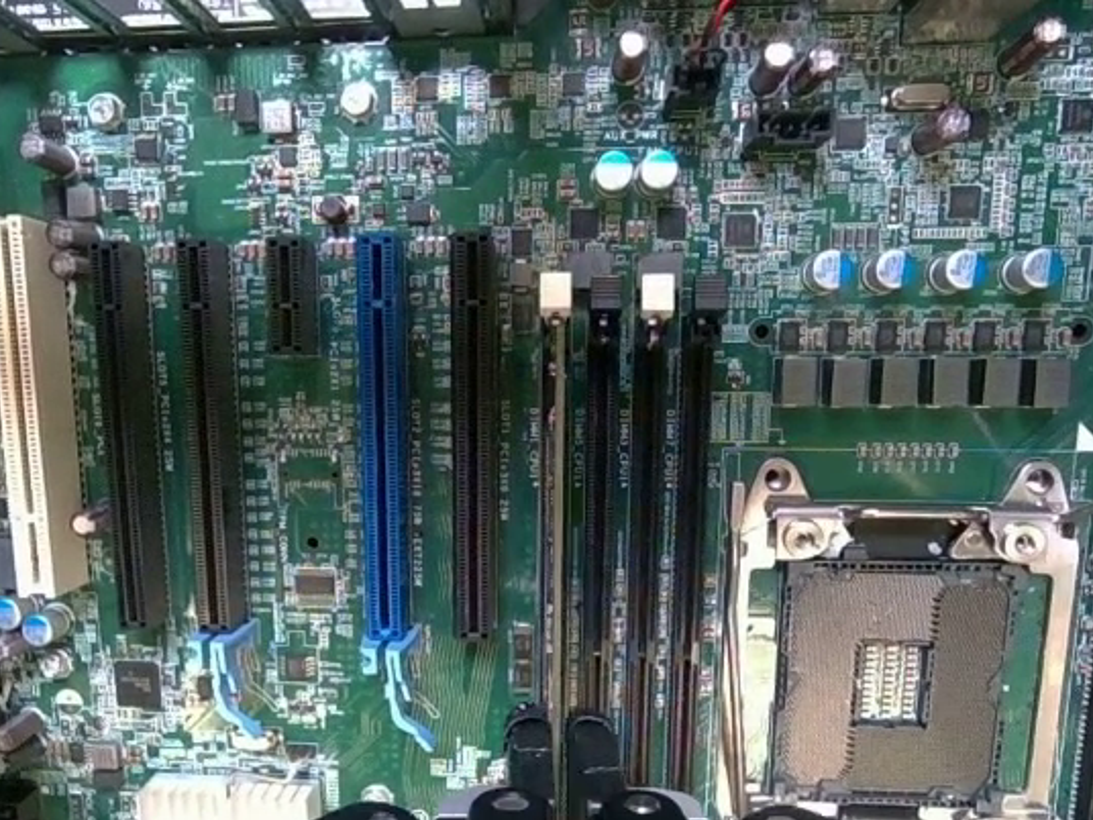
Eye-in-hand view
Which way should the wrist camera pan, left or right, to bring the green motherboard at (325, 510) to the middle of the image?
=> left
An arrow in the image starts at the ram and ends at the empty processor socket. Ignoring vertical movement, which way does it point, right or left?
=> right
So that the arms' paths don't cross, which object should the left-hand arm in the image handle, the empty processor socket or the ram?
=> the ram
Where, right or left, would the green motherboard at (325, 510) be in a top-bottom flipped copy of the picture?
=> left
